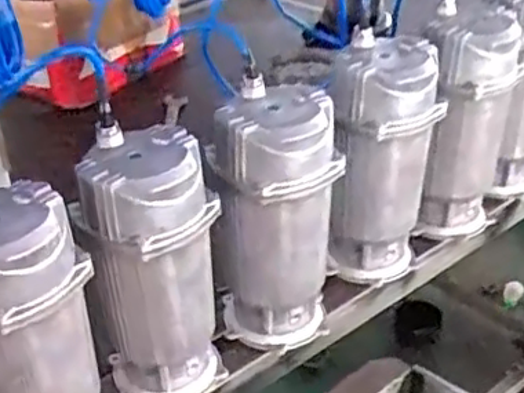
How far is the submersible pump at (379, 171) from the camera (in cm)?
97.5
